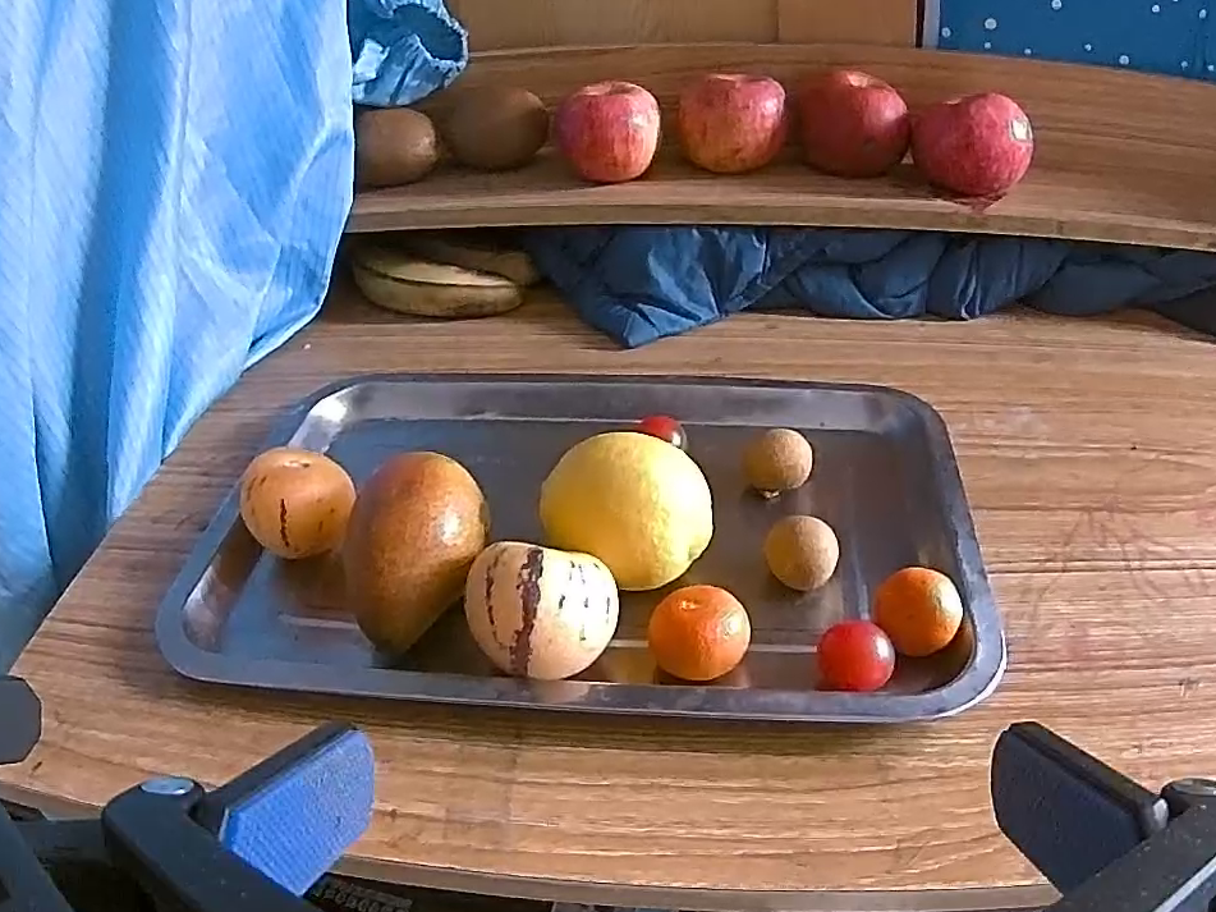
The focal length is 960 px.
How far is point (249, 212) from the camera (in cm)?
46.8
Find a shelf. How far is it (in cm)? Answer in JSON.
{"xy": [1183, 182], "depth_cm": 54.0}
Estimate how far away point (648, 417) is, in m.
0.444
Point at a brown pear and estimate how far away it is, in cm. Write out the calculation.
Location: (414, 545)
Edges: (367, 637), (450, 458)
Size in pixels = √((450 − 367)² + (637 − 458)²) = 197 px
Actual size ≈ 6.9 cm
Distance = focal length × actual size / size in pixels = 960 × 6.9 / 197 = 33.6 cm
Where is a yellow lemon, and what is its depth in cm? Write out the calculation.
Location: (625, 507)
Edges: (540, 524), (711, 498)
Size in pixels = √((711 − 540)² + (524 − 498)²) = 173 px
Actual size ≈ 6.1 cm
Distance = focal length × actual size / size in pixels = 960 × 6.1 / 173 = 33.8 cm
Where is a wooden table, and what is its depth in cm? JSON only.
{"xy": [1183, 642], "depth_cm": 31.6}
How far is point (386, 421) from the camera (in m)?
0.449
